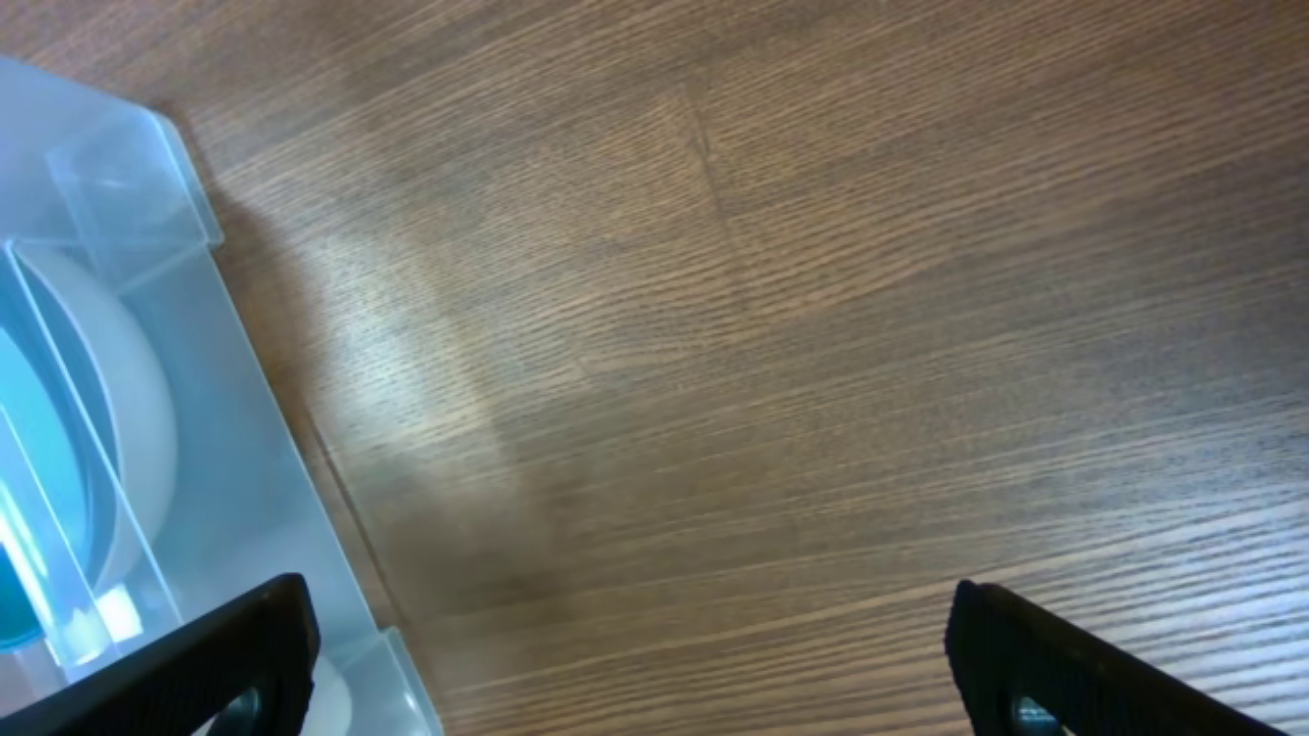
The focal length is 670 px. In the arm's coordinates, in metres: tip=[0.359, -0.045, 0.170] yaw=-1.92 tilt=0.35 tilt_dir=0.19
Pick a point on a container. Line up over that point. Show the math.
Container: pixel (107, 215)
Going straight down, the gripper lands at: (732, 394)
Error right in the picture ≈ -0.242 m
Error up in the picture ≈ 0.072 m
Picture right, in the arm's axes = (cos(yaw), sin(yaw)) = (cos(-1.92), sin(-1.92)) = (-0.342, -0.940)
Picture up, in the arm's axes = (-sin(yaw), cos(yaw)) = (0.940, -0.342)
Move = error right × picture right + error up × picture up = -0.242 × (-0.342, -0.940) + 0.072 × (0.940, -0.342) = (0.150, 0.203) m
Goal = tip + move = (0.359, -0.045) + (0.150, 0.203) = (0.509, 0.158) m
Distance to move = √(0.150² + 0.203²) = 0.252 m
Lined up to begin with (within 0.02 m)? 0.252 ≥ 0.02, so no
